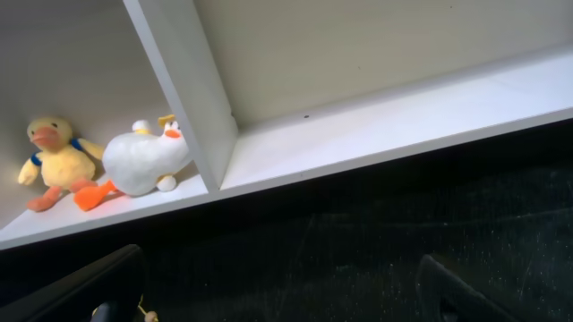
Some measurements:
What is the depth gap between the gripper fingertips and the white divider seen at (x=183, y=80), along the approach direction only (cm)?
22.7 cm or so.
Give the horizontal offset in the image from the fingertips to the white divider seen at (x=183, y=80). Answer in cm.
Roughly 10.8 cm left for the white divider seen at (x=183, y=80).
